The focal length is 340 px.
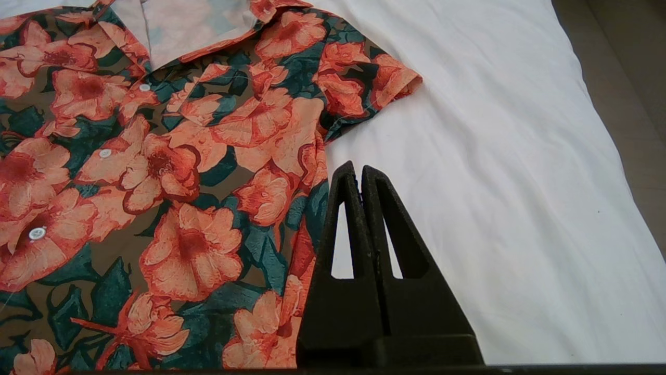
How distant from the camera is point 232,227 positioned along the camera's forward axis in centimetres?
32.1

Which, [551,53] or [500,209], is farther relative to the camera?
[551,53]

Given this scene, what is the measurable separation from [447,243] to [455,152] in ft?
0.362

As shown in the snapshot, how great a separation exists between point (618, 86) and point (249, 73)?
1.736 metres

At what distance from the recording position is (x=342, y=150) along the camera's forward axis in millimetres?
375

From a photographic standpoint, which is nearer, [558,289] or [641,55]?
[558,289]

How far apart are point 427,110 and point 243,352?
1.047 feet

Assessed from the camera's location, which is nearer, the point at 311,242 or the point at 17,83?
the point at 311,242

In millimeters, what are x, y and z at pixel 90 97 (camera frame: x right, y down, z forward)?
(-309, -115, 416)

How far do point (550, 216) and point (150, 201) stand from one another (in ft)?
1.314

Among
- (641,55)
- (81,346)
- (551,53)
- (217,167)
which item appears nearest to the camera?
(81,346)

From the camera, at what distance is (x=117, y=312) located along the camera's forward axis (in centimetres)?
28.3

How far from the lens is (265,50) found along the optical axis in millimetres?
460

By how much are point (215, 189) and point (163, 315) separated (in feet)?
0.415

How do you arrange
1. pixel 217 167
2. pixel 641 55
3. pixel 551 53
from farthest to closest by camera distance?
pixel 641 55 → pixel 551 53 → pixel 217 167

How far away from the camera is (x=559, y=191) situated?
0.333m

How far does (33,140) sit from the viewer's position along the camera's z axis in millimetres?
357

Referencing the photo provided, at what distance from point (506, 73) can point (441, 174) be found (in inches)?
7.54

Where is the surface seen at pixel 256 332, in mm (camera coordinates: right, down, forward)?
(-62, 113, 261)

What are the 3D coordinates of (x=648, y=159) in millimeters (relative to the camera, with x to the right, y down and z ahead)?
(1210, -113, 1263)

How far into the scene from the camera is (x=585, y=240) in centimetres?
30.8

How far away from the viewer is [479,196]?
33.3 centimetres

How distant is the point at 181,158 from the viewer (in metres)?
0.370
